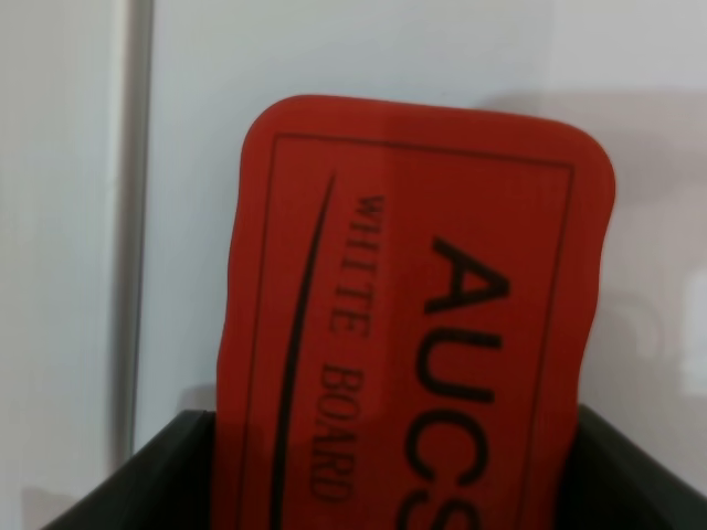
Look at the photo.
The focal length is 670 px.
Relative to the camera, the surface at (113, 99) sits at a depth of 11.4 centimetres.
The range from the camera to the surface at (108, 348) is 12.1 centimetres.
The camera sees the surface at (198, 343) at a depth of 11.8 centimetres.
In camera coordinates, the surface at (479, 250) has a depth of 9.1 centimetres.
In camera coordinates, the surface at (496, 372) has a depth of 9.3 centimetres.
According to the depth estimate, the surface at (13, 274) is 12.1 centimetres from the camera.
